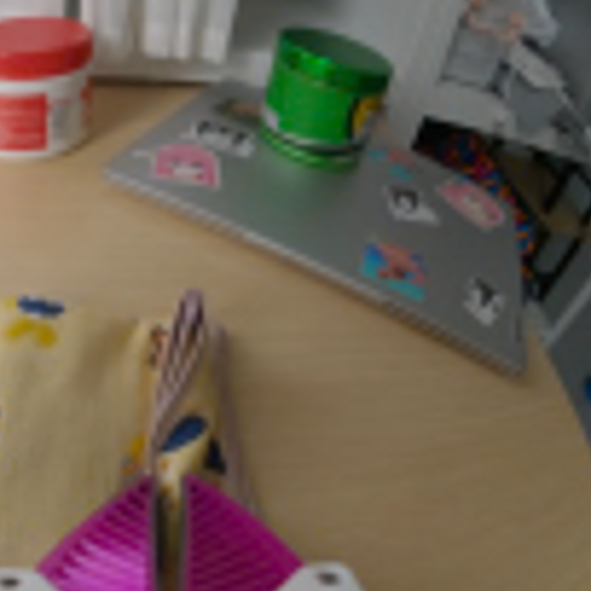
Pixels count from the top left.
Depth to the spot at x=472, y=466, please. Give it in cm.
25.5 centimeters.
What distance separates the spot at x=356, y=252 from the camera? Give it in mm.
324 millimeters.
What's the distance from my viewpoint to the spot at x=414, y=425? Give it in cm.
26.2 centimeters.
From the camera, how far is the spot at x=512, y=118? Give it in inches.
24.1 inches.
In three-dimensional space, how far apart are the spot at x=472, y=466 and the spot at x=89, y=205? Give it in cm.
28.0 centimeters.
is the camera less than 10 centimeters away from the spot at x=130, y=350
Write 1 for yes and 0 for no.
0
